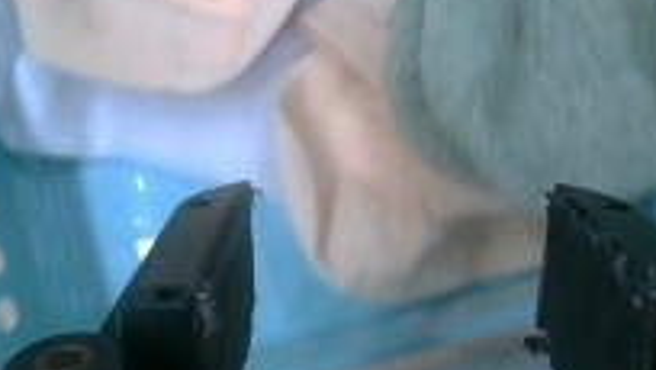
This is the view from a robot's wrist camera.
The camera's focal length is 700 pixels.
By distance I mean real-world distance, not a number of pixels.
Input: How much is the distance from the spot at pixel x=638, y=175 to the spot at pixel x=278, y=304?
Output: The distance is about 4 inches.
Input: Between the spot at pixel x=509, y=329 and the spot at pixel x=30, y=310, which is further from where the shot was taken?
Output: The spot at pixel x=30, y=310 is the farther one.
Input: Guess how far the spot at pixel x=278, y=304 is from the lens.
Output: Around 8 inches.
Input: By what amount is the spot at pixel x=638, y=175 deeper than the spot at pixel x=638, y=368?
Output: The spot at pixel x=638, y=175 sits 4 inches further back.
Input: Compute the depth of the spot at pixel x=641, y=114 in camera coordinates.
Output: I'd estimate 7 inches.
Input: In this photo, does the spot at pixel x=580, y=24 lie less than 2.8 inches from the point the shot was taken from? (yes/no)
Output: No
